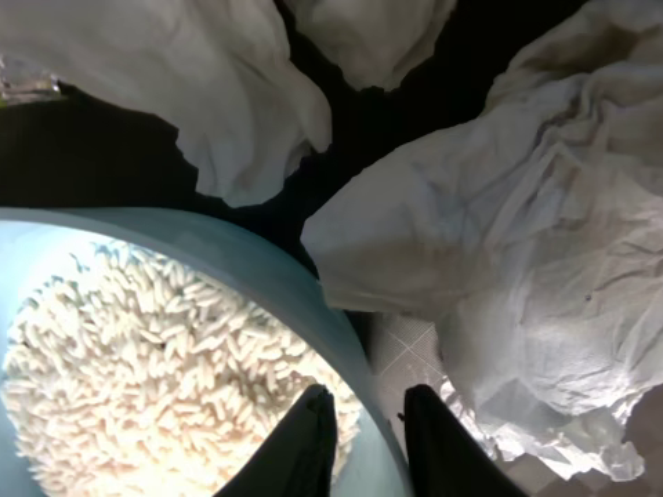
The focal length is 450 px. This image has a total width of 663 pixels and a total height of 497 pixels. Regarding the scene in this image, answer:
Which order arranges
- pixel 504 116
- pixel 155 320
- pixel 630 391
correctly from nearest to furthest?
pixel 504 116 < pixel 630 391 < pixel 155 320

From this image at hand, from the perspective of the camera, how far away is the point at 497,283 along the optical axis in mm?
76

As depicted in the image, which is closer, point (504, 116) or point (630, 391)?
point (504, 116)

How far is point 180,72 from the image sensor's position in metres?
0.066

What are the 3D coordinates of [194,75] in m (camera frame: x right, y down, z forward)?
(-0.020, -0.025, 0.067)

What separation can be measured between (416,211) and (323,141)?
0.096ft

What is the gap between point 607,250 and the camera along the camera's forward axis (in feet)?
0.241

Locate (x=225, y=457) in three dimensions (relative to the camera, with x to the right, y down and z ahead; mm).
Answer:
(-26, 52, 112)

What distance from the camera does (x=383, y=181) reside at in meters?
0.068

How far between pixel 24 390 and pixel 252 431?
0.197 feet

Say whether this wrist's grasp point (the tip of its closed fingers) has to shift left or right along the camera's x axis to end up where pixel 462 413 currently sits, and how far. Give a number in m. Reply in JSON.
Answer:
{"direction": "right", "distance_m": 0.025}

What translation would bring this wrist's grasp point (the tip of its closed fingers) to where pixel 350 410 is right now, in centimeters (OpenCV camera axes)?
(-0.1, 0.8, 2.1)

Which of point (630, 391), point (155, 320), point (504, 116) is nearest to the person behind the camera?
point (504, 116)

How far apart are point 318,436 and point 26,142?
94 millimetres

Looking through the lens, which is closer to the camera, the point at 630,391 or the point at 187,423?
the point at 630,391

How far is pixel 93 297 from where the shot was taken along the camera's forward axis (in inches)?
4.42

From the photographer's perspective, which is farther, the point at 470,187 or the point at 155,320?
the point at 155,320

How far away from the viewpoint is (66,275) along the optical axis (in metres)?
0.114

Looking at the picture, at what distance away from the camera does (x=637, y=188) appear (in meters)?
0.062

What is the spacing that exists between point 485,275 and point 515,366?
3.0cm

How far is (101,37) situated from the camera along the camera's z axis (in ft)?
0.185

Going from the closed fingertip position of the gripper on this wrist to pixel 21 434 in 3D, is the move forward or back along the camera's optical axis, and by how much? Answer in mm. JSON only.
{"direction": "forward", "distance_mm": 27}

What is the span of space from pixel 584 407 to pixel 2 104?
5.50 inches

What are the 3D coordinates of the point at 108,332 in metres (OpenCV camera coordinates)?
(-0.053, 0.020, 0.111)

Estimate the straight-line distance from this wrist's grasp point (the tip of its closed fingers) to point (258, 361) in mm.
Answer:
29

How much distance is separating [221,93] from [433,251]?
0.137 ft

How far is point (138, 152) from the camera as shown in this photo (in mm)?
106
